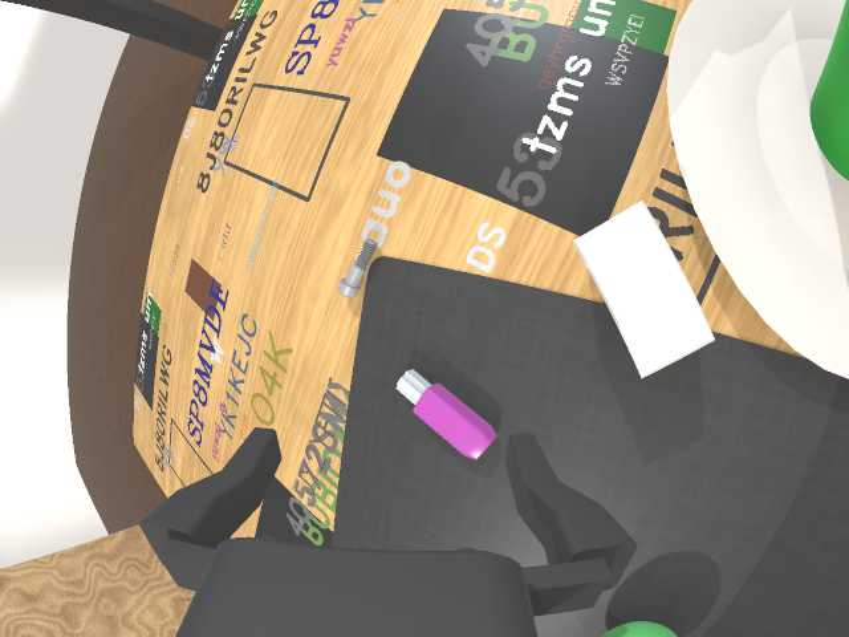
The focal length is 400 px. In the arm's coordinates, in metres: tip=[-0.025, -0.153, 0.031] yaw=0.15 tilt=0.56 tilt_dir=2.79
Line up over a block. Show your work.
Block: at (645, 289)
Where the gripper would land: (490, 390)
Offset right in the image ≈ 0.069 m
Offset up in the image ≈ 0.050 m
Image right, in the arm's axes = (cos(yaw), sin(yaw)) = (cos(0.15), sin(0.15)) = (0.989, 0.149)
Image up, in the arm's axes = (-sin(yaw), cos(yaw)) = (-0.149, 0.989)
Move = offset right · image right + offset up · image up = 0.069 · (0.989, 0.149) + 0.050 · (-0.149, 0.989) = (0.061, 0.060) m
Target = tip + move = (-0.025, -0.153) + (0.061, 0.060) = (0.036, -0.093) m
Distance to move = √(0.061² + 0.060²) = 0.086 m
Already lined up (within 0.02 m)? 0.086 ≥ 0.02, so no
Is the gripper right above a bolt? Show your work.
Bolt: at (357, 270)
Where the gripper would land: (490, 390)
Offset right in the image ≈ -0.074 m
Offset up in the image ≈ 0.059 m
Image right, in the arm's axes = (cos(yaw), sin(yaw)) = (cos(0.15), sin(0.15)) = (0.989, 0.149)
Image up, in the arm's axes = (-sin(yaw), cos(yaw)) = (-0.149, 0.989)
Move = offset right · image right + offset up · image up = -0.074 · (0.989, 0.149) + 0.059 · (-0.149, 0.989) = (-0.082, 0.047) m
Target = tip + move = (-0.025, -0.153) + (-0.082, 0.047) = (-0.107, -0.106) m
Distance to move = √((-0.082)² + 0.047²) = 0.095 m
Lined up (within 0.02 m)? 0.095 ≥ 0.02, so no
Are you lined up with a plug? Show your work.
Plug: at (447, 414)
Where the gripper would land: (490, 390)
Offset right in the image ≈ -0.016 m
Offset up in the image ≈ -0.011 m
Image right, in the arm's axes = (cos(yaw), sin(yaw)) = (cos(0.15), sin(0.15)) = (0.989, 0.149)
Image up, in the arm's axes = (-sin(yaw), cos(yaw)) = (-0.149, 0.989)
Move = offset right · image right + offset up · image up = -0.016 · (0.989, 0.149) + (-0.011) · (-0.149, 0.989) = (-0.014, -0.013) m
Target = tip + move = (-0.025, -0.153) + (-0.014, -0.013) = (-0.039, -0.166) m
Distance to move = √((-0.014)² + (-0.013)²) = 0.019 m
Lined up (within 0.02 m)? 0.019 < 0.02, so yes
